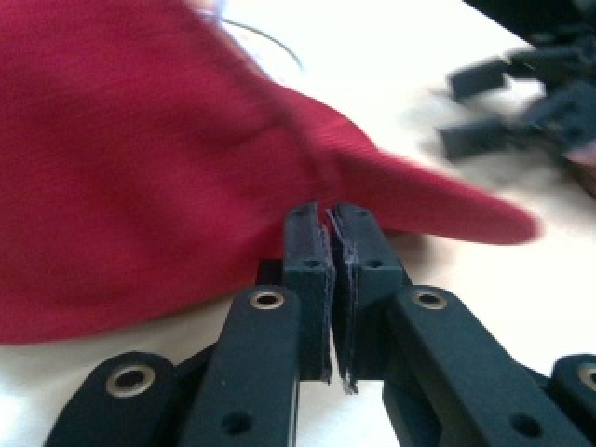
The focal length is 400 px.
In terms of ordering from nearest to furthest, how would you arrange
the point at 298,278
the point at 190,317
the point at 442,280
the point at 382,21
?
1. the point at 298,278
2. the point at 190,317
3. the point at 442,280
4. the point at 382,21

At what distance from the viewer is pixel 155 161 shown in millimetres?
114

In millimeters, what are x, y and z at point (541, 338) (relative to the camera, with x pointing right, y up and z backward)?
(116, -55, -196)

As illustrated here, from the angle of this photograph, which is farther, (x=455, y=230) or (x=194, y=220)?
(x=455, y=230)

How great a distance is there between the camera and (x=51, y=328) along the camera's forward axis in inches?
5.14

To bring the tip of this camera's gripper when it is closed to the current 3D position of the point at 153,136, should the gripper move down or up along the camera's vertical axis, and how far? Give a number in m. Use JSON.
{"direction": "up", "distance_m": 0.031}

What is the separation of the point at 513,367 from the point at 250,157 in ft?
0.294

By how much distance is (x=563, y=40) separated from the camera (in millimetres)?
279

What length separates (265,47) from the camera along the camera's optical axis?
311 mm

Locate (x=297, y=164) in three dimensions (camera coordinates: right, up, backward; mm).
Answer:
(0, 16, -110)

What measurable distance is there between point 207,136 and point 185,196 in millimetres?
20

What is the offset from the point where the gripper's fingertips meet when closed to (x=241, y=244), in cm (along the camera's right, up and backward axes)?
(-2.4, 0.0, -0.9)

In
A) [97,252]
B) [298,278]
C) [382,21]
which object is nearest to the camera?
[298,278]

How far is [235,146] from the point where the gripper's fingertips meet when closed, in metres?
0.040

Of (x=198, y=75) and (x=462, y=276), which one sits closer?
(x=198, y=75)

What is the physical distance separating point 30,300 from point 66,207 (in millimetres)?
39

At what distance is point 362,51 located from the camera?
13.74 inches

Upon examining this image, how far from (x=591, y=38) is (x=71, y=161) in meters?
0.300

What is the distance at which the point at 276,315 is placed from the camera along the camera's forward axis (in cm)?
6.7

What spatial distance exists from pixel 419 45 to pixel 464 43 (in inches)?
2.49

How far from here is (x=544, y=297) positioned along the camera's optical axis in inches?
8.38

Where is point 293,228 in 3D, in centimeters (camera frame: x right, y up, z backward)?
(-0.1, -0.1, -9.8)

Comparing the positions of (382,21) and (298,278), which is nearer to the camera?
(298,278)

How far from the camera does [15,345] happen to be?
13.6 centimetres

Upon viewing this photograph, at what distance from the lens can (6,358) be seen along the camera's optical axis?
133mm

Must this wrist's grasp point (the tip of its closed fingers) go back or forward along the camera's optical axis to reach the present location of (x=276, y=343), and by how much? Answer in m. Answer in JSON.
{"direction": "back", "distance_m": 0.052}

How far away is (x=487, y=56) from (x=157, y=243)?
0.405m
